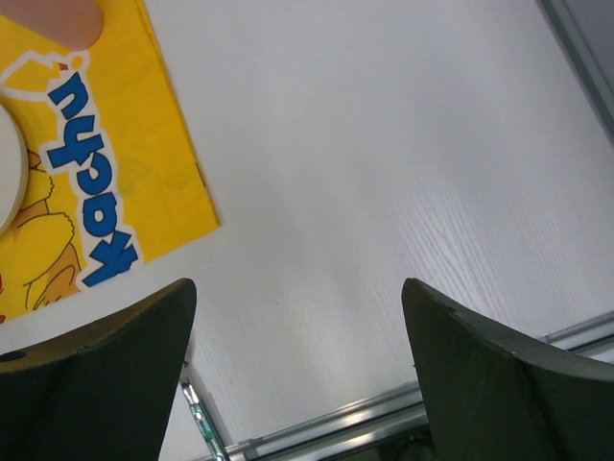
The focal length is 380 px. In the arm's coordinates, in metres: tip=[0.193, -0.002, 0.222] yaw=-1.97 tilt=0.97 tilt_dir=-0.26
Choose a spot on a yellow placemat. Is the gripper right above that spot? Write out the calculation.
Yellow placemat: pixel (118, 197)
Spot straight below the gripper: (342, 272)
Gap right in the image ≈ -0.239 m
Gap up in the image ≈ 0.077 m
Image right, in the arm's axes = (cos(yaw), sin(yaw)) = (cos(-1.97), sin(-1.97)) = (-0.389, -0.921)
Image up, in the arm's axes = (-sin(yaw), cos(yaw)) = (0.921, -0.389)
Move = gap right × image right + gap up × image up = -0.239 × (-0.389, -0.921) + 0.077 × (0.921, -0.389) = (0.164, 0.190) m
New position = tip + move = (0.193, -0.002) + (0.164, 0.190) = (0.357, 0.188) m
Distance to move = √(0.164² + 0.190²) = 0.251 m
Lined up (within 0.02 m)? 0.251 ≥ 0.02, so no
